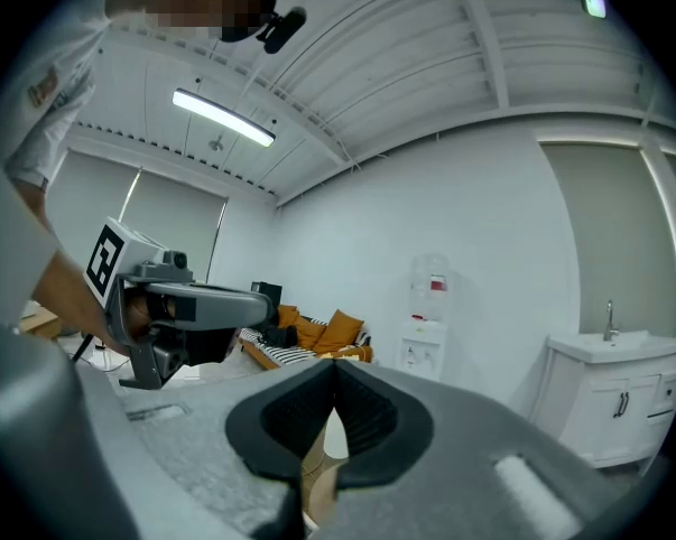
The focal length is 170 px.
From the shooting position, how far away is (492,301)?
950mm

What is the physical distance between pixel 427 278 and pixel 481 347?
26.07 inches

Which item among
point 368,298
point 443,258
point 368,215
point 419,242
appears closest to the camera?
point 443,258

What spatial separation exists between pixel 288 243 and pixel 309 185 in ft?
3.523

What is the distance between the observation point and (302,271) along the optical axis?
2494 millimetres

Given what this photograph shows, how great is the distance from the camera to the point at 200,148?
190.0 centimetres

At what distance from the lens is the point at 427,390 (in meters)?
0.060

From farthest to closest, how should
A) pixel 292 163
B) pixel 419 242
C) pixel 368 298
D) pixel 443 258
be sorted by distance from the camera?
pixel 292 163
pixel 368 298
pixel 419 242
pixel 443 258

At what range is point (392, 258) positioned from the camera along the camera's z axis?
157.5cm

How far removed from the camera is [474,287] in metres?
1.056

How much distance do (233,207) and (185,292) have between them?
3.619m

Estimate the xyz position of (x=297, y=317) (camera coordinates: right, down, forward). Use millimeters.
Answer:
(-535, 632, 2157)

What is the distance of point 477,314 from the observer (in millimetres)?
1006

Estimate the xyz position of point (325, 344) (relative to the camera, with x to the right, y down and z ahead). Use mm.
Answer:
(-120, 730, 1566)

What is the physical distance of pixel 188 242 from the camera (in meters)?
2.374

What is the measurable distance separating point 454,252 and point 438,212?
40.4 cm

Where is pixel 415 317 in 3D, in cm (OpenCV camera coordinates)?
(54.0, 33.1, 109.5)

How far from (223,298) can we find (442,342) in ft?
3.739

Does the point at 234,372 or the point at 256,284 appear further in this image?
the point at 256,284

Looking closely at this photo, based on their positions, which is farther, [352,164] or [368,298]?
[352,164]

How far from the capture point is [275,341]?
1608 mm

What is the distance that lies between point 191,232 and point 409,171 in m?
3.474

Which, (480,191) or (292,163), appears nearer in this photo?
(480,191)
